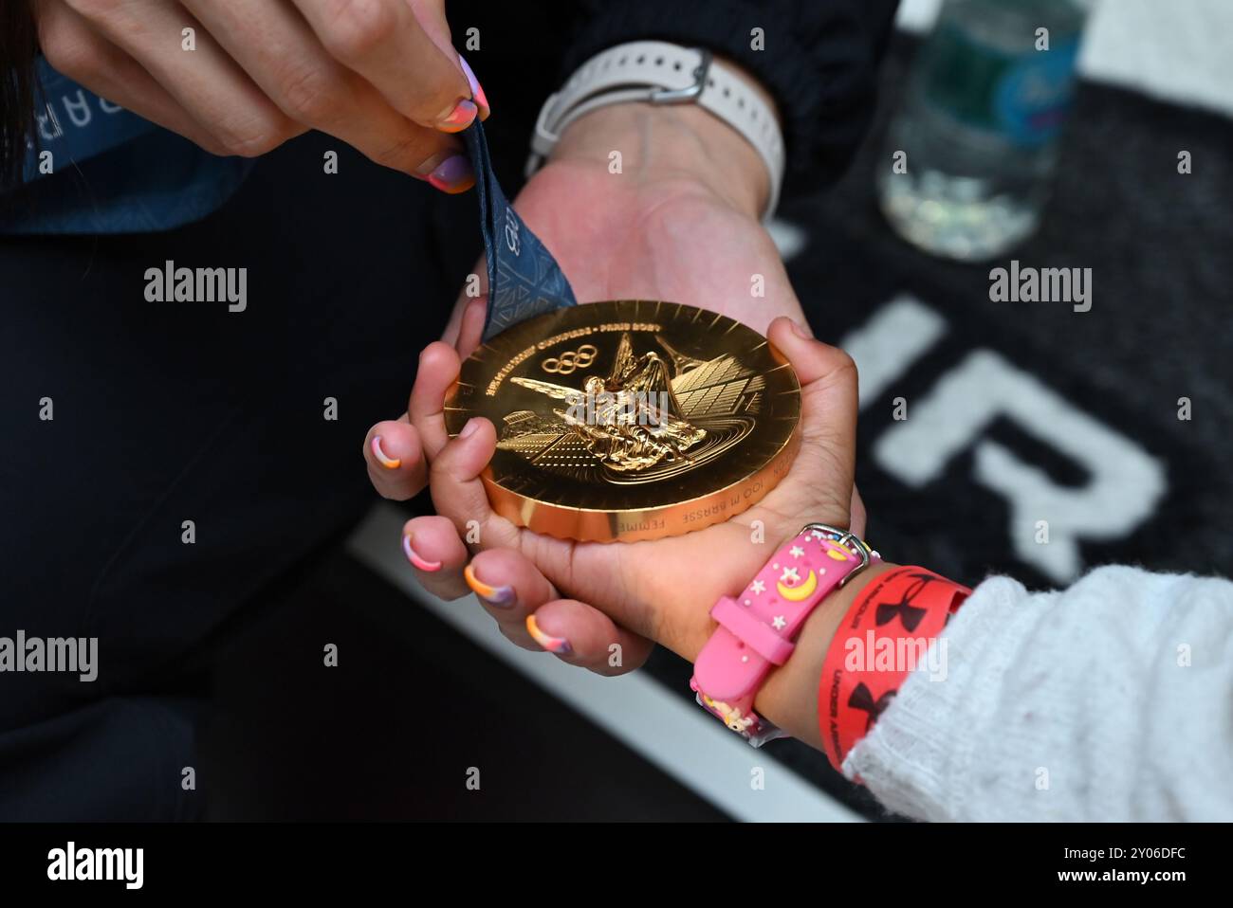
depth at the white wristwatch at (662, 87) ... 19.9 inches
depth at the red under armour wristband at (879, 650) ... 14.8 inches
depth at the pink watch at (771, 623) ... 15.5 inches
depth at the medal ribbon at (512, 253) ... 17.0 inches
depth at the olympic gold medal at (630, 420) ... 16.6 inches
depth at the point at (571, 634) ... 15.7 inches
